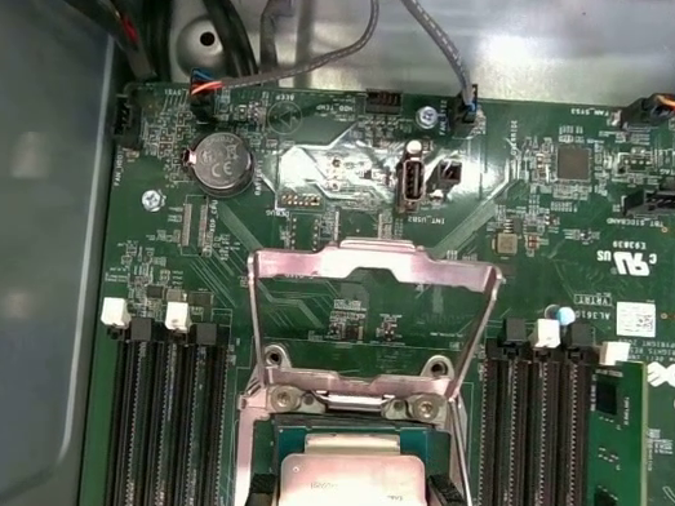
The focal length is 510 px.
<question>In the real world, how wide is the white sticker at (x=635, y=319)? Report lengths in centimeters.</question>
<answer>1.3 cm</answer>
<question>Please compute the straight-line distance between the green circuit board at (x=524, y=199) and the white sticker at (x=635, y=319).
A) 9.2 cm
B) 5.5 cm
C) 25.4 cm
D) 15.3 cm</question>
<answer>B</answer>
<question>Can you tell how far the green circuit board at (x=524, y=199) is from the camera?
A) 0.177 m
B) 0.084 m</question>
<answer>A</answer>
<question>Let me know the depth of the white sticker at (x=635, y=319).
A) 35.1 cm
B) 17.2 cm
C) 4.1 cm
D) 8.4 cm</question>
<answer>B</answer>
